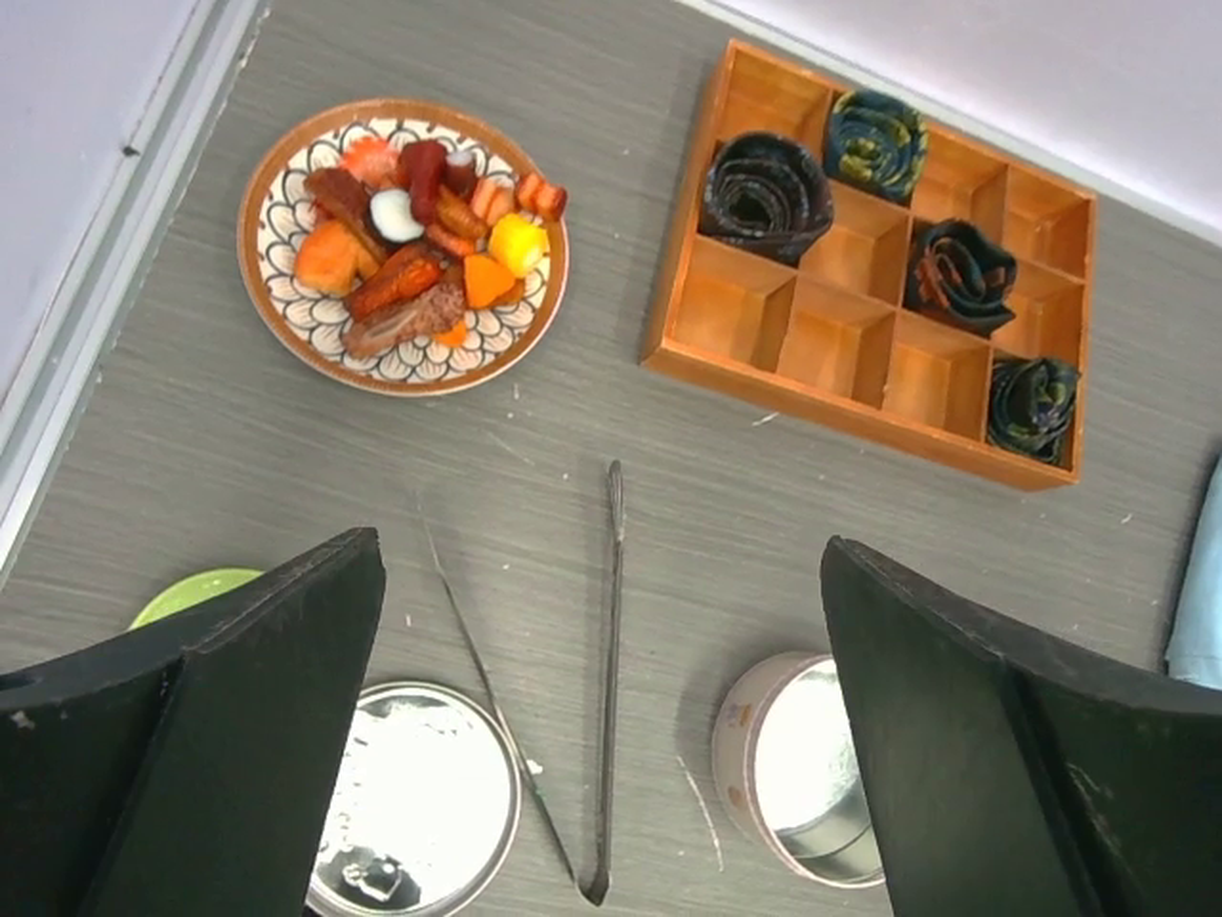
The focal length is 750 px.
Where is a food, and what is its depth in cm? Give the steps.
Pixel: (516, 243)
Endpoints: (497, 225), (537, 260)
Size in the image = √((537 - 497)² + (260 - 225)²) = 53 px
True size ≈ 3.4 cm
Distance = focal length · true size / size in the image = 750 · 3.4 / 53 = 48.1 cm
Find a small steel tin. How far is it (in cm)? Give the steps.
Pixel: (783, 734)
Endpoints: (761, 663), (811, 877)
Size in the image = √((811 - 761)² + (877 - 663)²) = 220 px
True size ≈ 13.8 cm
Distance = focal length · true size / size in the image = 750 · 13.8 / 220 = 47.0 cm
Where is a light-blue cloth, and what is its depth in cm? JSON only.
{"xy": [1194, 650], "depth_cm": 59.3}
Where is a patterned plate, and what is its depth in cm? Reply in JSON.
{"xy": [302, 316], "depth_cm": 46.5}
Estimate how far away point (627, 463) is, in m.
0.526
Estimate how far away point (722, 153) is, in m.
0.522
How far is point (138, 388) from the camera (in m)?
0.452
